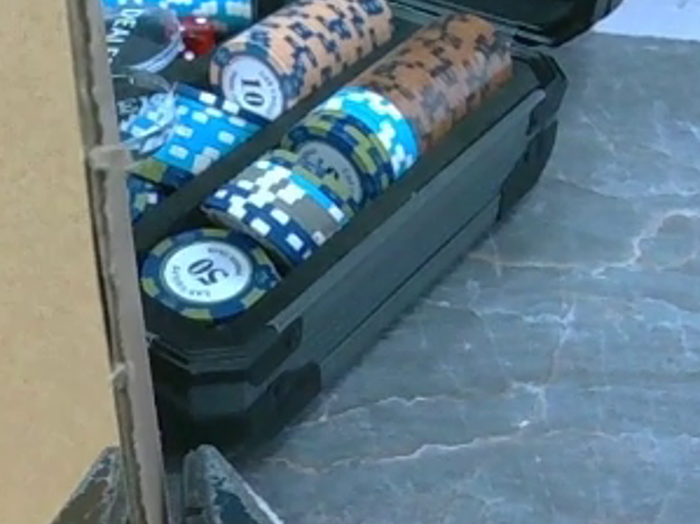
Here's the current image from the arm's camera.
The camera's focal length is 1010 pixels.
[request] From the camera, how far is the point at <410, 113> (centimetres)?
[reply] 34.9 centimetres.
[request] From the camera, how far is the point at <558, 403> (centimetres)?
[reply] 34.1 centimetres.
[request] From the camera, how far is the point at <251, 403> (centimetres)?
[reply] 28.6 centimetres.
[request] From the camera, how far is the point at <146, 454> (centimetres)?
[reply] 12.0 centimetres.
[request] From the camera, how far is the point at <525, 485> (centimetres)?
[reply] 31.5 centimetres.
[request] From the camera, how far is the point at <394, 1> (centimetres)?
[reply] 42.4 centimetres.
